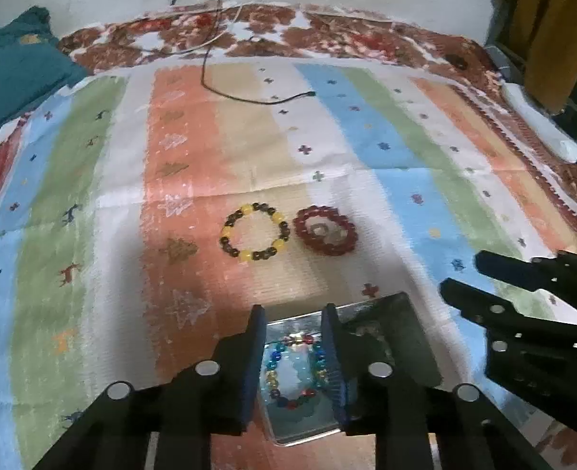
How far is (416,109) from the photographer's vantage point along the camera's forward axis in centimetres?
59.1

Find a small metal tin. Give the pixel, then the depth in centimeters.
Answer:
[388, 310], 25.2 centimeters

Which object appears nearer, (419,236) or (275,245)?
(275,245)

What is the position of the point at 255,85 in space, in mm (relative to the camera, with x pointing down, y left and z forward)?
(-294, 66, 525)

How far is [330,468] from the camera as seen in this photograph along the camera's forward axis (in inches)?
7.50

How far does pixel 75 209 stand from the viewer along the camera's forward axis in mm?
304

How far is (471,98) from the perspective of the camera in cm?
74.6

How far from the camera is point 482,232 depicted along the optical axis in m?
0.392

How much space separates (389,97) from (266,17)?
18.96 inches

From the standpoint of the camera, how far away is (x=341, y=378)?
7.4cm

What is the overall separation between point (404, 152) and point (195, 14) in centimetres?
76.9

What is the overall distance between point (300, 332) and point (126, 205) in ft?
0.830

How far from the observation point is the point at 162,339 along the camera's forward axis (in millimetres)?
239

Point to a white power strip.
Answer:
(540, 126)

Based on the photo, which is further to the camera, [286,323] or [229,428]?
[286,323]

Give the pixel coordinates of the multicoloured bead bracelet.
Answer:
[295, 375]

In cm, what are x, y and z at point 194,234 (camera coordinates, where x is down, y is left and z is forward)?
(-0.1, 10.5, 31.6)

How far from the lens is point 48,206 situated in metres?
0.302

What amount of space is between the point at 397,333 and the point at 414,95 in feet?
2.063

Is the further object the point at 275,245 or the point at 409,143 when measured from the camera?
the point at 409,143
